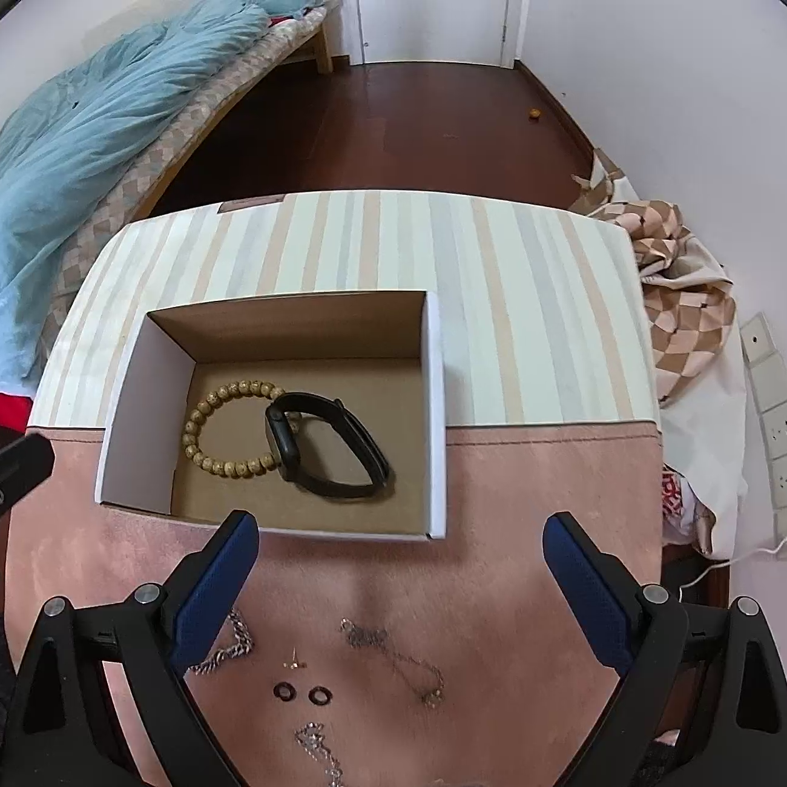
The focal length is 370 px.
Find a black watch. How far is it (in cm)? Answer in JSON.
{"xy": [283, 444], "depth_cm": 18.5}
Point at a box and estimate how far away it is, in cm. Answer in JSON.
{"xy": [370, 351], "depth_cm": 23.3}
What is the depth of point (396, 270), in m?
0.27
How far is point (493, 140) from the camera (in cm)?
105.9
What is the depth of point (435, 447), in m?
0.15
